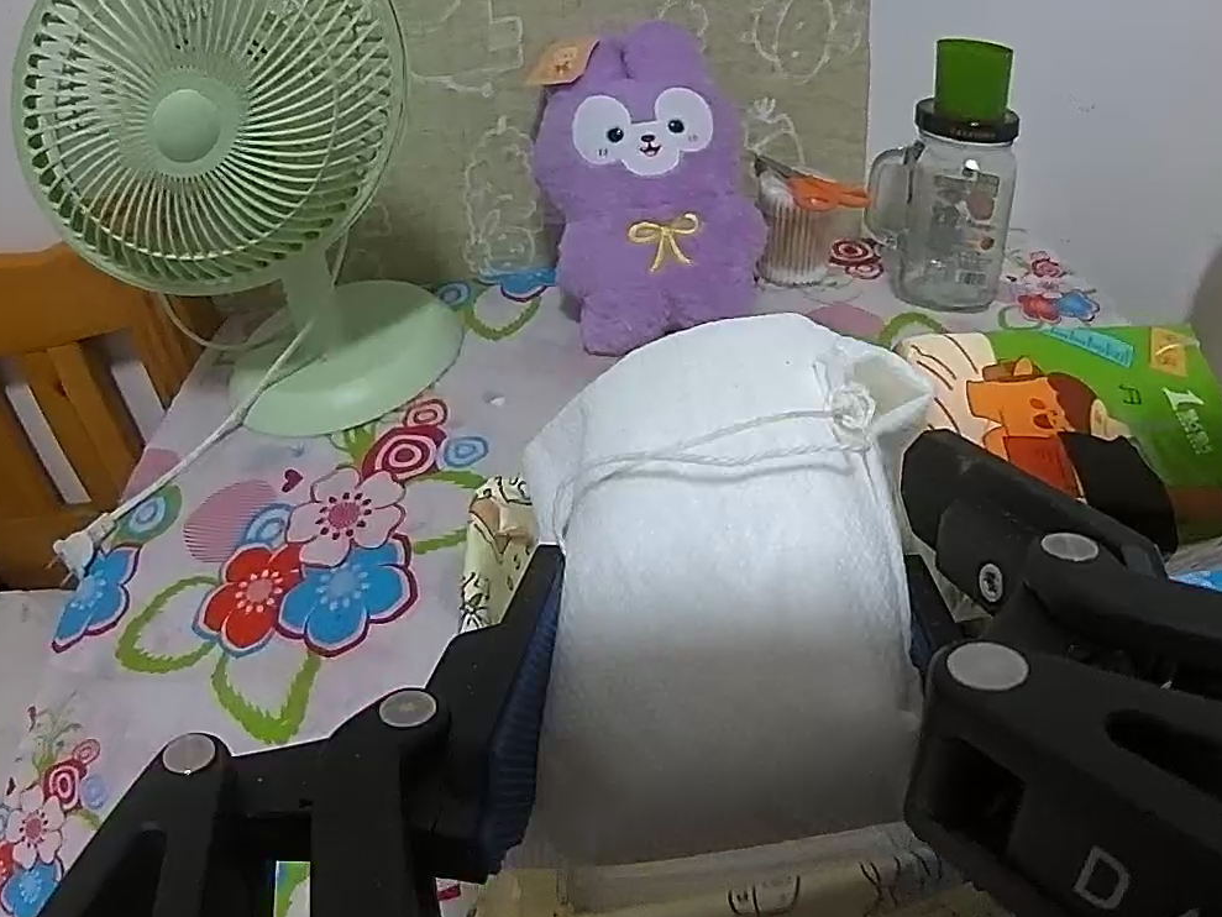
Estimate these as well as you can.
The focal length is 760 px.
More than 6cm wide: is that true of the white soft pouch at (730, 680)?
No
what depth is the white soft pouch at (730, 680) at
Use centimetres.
9.1
